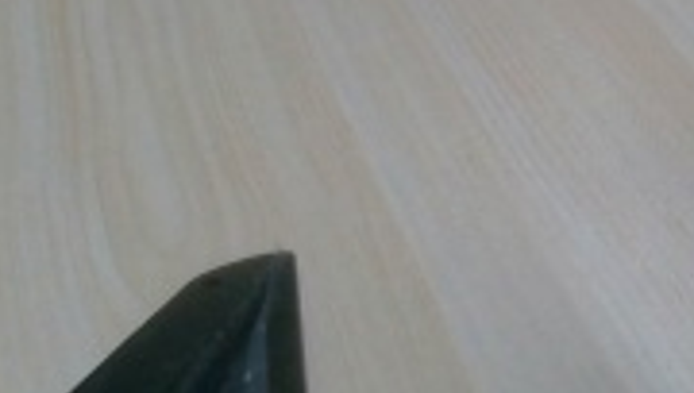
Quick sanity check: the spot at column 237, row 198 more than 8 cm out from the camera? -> yes
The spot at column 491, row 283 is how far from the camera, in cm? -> 17.4 cm
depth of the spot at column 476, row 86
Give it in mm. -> 209 mm
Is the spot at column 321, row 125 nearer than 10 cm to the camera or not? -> no
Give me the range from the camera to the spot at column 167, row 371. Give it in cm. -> 7.5 cm
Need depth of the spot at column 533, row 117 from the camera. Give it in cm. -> 19.8 cm
